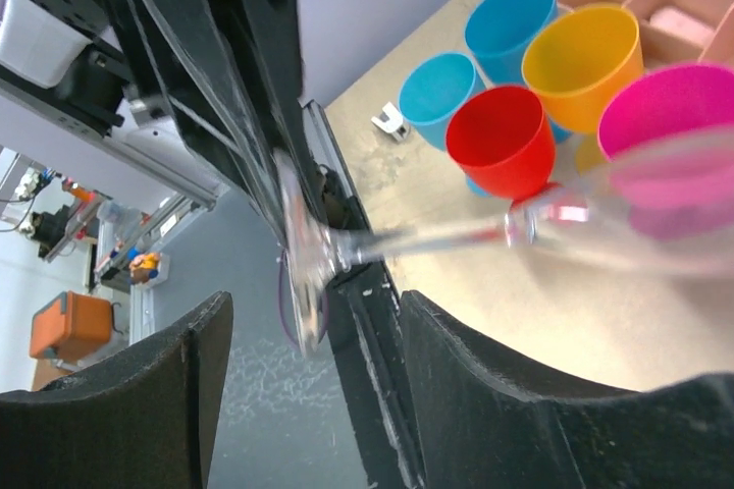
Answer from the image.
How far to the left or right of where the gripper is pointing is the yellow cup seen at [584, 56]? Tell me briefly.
For the yellow cup seen at [584, 56]: 0.233 m right.
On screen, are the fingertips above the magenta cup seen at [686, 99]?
No.
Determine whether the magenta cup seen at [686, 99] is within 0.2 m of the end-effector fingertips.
No
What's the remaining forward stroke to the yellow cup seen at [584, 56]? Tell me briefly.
0.293 m from the fingertips.
